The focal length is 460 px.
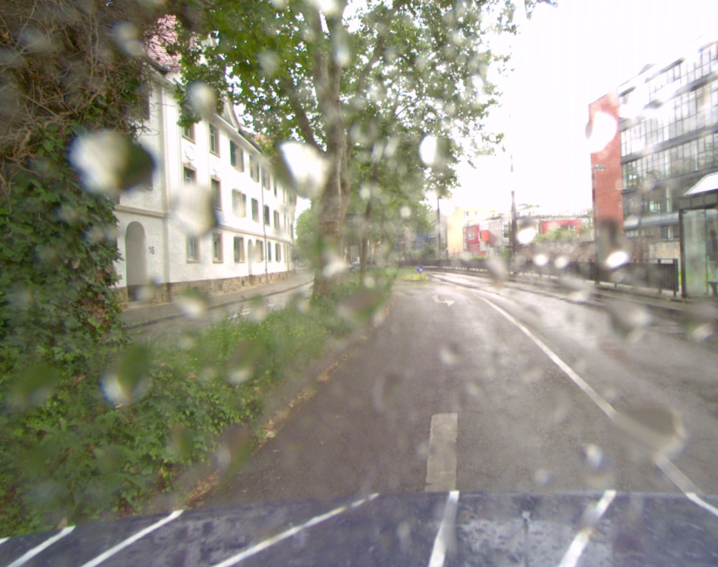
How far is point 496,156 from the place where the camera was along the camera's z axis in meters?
17.4

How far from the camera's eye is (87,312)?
3.88 meters

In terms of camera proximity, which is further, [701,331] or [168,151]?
[168,151]

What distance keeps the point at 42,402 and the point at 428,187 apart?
17.6 m

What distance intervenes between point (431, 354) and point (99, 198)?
5406 mm

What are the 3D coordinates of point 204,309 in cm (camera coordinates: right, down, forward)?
(-563, 97, 1946)

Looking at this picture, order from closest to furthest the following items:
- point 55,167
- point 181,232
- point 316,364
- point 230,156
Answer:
1. point 55,167
2. point 316,364
3. point 181,232
4. point 230,156

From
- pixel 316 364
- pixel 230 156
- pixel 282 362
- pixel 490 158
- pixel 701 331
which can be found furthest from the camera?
pixel 230 156

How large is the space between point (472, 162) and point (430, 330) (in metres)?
10.4

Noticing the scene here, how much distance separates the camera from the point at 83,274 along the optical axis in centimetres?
392

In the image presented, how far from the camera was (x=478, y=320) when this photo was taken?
11463 millimetres

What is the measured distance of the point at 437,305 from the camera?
15.2 metres

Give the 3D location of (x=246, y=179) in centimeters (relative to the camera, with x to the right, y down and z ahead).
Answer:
(-719, -704, 3306)

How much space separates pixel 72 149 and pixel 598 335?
8.43 m

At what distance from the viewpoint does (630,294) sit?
12730mm

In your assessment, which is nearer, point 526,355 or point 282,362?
point 282,362

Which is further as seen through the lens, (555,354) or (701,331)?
(701,331)

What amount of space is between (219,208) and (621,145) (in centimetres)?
3697

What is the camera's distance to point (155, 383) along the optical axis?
4.08m

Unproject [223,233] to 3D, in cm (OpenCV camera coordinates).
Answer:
(-724, -284, 2816)

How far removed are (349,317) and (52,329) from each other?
619 centimetres

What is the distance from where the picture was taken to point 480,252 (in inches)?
2645

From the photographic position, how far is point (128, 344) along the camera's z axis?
4.14 meters
